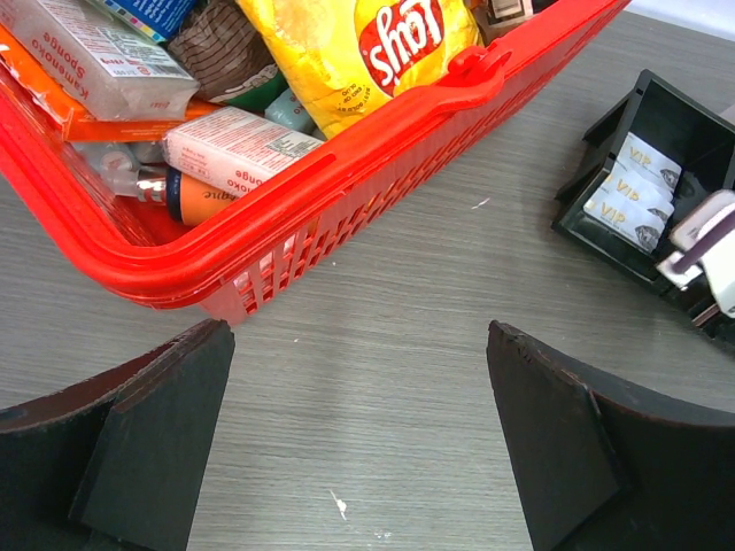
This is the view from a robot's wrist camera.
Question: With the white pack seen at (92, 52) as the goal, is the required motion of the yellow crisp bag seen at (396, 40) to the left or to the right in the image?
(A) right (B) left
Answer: B

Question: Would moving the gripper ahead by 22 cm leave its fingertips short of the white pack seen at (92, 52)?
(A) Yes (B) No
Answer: B

